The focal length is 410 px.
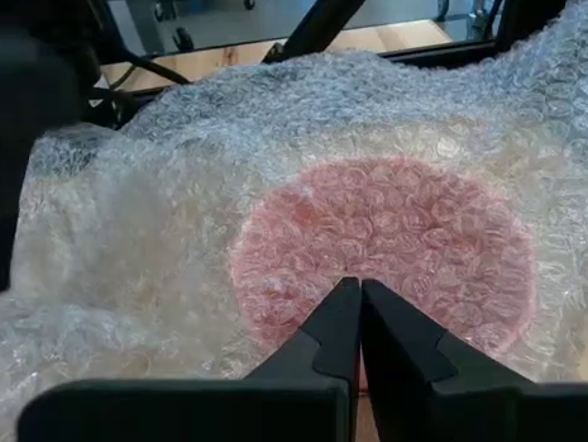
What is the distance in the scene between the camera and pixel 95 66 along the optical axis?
0.32 m

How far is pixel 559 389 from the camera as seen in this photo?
0.108 feet

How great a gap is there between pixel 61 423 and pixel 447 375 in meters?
0.05

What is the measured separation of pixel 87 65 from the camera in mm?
316

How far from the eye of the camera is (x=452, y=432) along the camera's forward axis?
0.05 metres

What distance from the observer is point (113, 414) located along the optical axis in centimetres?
3.6

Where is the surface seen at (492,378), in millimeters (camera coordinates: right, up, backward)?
(28, -22, -56)

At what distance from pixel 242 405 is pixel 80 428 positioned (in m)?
0.01

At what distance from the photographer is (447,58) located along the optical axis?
352 millimetres

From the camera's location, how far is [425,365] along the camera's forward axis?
6.1 cm

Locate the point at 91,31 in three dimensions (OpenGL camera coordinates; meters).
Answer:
(-0.149, 0.140, -0.315)

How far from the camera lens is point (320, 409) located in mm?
34

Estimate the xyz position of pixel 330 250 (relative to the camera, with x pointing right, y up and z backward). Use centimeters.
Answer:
(1.3, -1.0, -14.6)

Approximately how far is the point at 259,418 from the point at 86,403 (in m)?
0.01

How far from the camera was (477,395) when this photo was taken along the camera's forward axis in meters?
0.04
